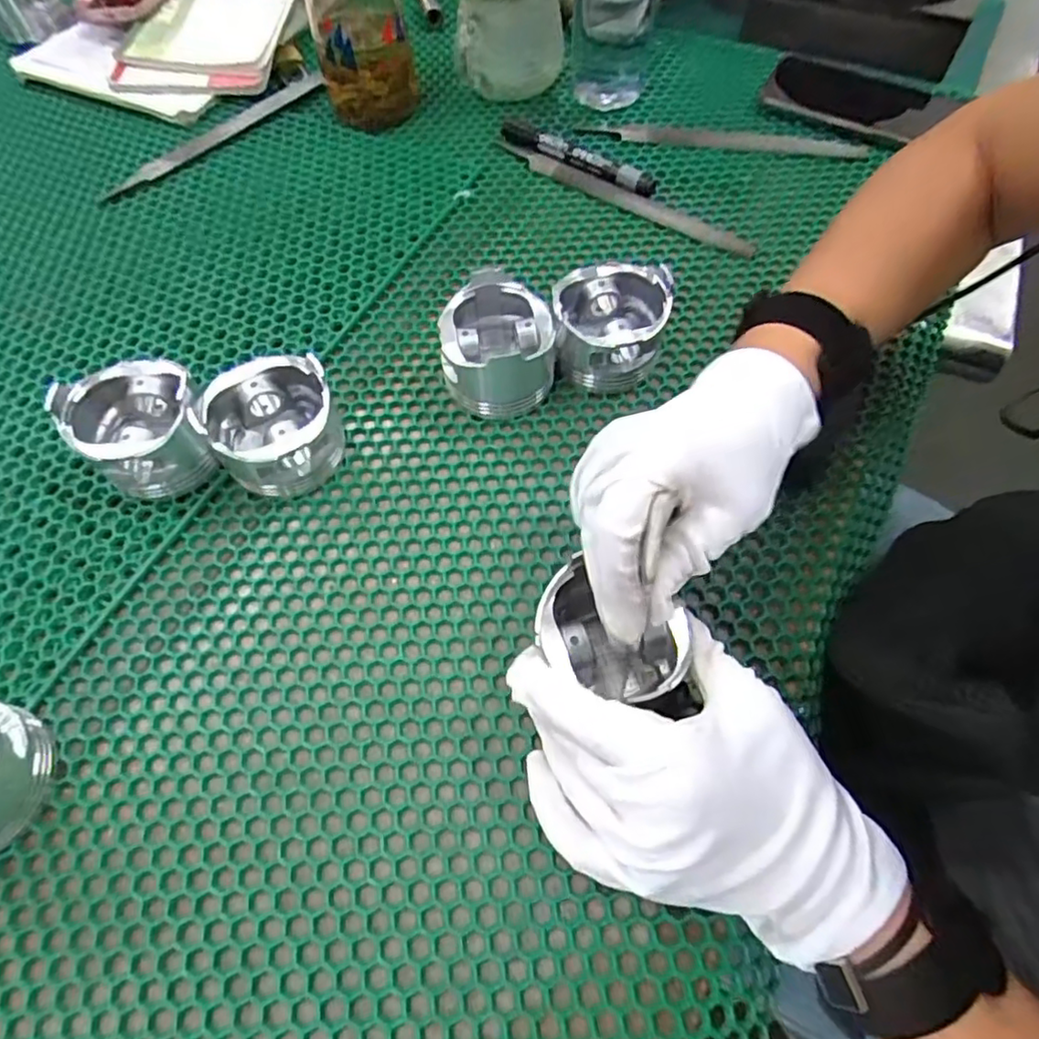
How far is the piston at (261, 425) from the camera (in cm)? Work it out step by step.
Edges: (196, 428), (344, 428)
Actual size ≈ 8.9 cm
Size in pixels = 344 - 196 = 148 px
Focal length ≈ 620 px
Depth = focal length * actual size / size in pixels = 620 * 8.9 / 148 = 37.3 cm
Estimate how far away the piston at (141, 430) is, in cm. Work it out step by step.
Edges: (59, 437), (194, 394)
Actual size ≈ 8.4 cm
Size in pixels = sqrt((194 - 59)^2 + (437 - 394)^2) = 142 px
Depth = focal length * actual size / size in pixels = 620 * 8.4 / 142 = 36.7 cm
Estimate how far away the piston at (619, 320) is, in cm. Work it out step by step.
Edges: (612, 262), (612, 393)
Actual size ≈ 8.7 cm
Size in pixels = 393 - 262 = 131 px
Depth = focal length * actual size / size in pixels = 620 * 8.7 / 131 = 41.2 cm
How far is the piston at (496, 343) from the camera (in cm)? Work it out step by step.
Edges: (494, 268), (494, 419)
Actual size ≈ 9.7 cm
Size in pixels = 419 - 268 = 151 px
Depth = focal length * actual size / size in pixels = 620 * 9.7 / 151 = 39.8 cm
